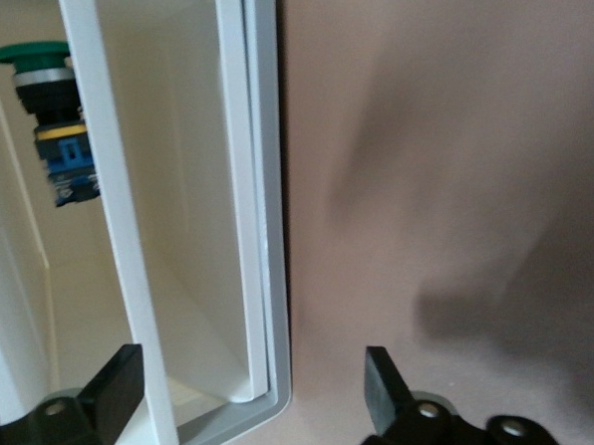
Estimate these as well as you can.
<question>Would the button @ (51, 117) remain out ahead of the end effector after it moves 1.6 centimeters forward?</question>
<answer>yes</answer>
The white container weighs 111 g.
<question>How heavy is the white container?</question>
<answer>111 g</answer>
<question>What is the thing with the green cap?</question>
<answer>A push-button switch</answer>
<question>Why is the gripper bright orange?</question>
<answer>The gripper's visible fingers are black, not orange.</answer>
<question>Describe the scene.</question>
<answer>A white, divided container with a grey rim sits on a pinkish-beige surface. A green-capped push-button switch with a black and blue body is in its left compartment. Two black gripper fingers reach in from the bottom edge, and shadows fall across the surface on the right.</answer>
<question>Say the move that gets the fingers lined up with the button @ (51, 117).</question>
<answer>9.9 centimeters left and 11.0 centimeters up</answer>
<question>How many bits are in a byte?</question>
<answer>Eight</answer>
